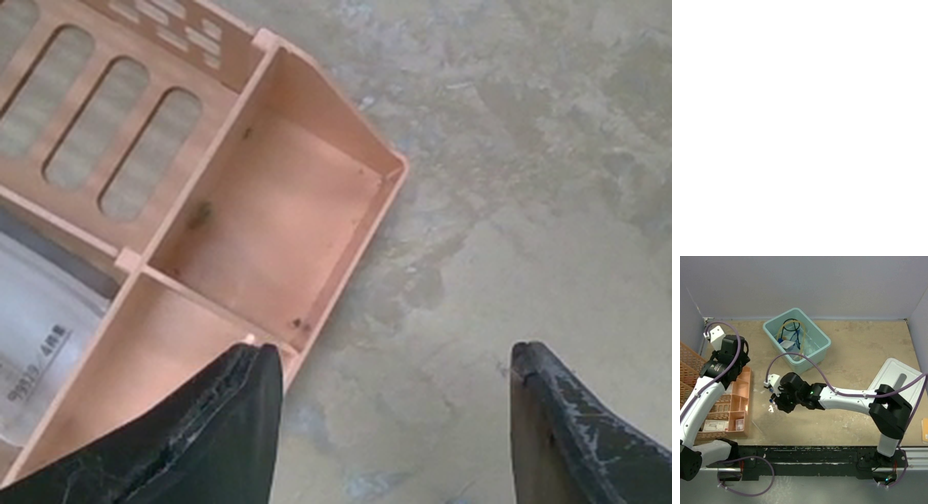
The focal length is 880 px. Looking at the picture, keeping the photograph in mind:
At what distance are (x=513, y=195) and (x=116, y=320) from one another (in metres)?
0.18

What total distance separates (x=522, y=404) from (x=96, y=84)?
27.6cm

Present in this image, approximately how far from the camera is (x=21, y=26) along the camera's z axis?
35.6 cm

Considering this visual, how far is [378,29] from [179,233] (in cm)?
12.4

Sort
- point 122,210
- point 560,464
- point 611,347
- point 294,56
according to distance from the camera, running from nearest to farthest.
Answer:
1. point 560,464
2. point 294,56
3. point 122,210
4. point 611,347

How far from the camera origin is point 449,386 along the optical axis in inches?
14.66

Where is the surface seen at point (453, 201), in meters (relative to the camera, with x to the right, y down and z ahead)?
(0.052, -0.022, 0.377)

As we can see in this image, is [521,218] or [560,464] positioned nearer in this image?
[560,464]

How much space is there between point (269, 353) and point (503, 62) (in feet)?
0.92

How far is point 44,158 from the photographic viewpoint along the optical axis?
1.158 feet

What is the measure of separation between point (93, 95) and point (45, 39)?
0.03 meters

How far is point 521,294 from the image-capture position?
379 mm

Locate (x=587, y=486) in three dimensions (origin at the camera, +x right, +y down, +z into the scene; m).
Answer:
(0.024, 0.022, 0.083)

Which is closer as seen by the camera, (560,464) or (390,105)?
(560,464)

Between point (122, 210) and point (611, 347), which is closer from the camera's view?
point (122, 210)

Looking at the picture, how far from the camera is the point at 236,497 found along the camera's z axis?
115mm

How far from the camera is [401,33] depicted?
378mm

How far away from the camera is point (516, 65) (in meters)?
0.39

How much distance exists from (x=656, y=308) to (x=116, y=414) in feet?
0.77

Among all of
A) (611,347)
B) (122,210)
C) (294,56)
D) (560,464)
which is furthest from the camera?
(611,347)

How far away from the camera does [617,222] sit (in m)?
0.39

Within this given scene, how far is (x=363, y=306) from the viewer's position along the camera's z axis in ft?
1.21

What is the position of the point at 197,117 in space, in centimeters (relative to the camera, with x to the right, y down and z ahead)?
(-5.5, -5.5, 36.4)
